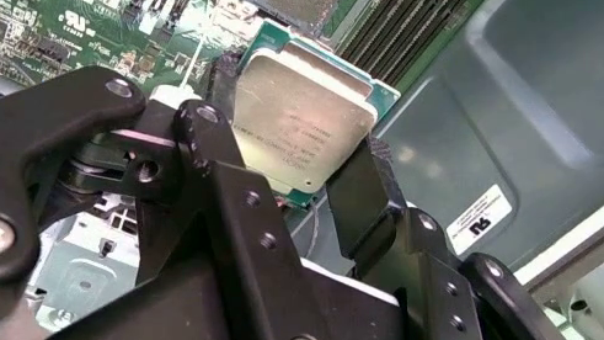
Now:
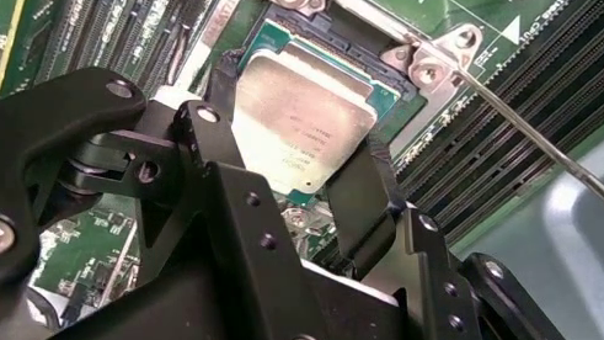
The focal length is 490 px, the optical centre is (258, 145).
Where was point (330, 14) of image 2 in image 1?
out of view
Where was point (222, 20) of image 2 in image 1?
out of view
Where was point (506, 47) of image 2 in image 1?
out of view
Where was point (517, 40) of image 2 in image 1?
out of view
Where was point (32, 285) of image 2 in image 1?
hidden
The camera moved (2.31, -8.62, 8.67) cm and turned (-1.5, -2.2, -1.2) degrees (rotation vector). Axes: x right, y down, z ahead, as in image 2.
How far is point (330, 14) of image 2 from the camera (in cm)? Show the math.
In image 1: out of view, so can't triangulate
Depth ~ 13.6 cm
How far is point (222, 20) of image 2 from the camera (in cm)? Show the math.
In image 1: out of view, so can't triangulate
Depth ~ 13.9 cm
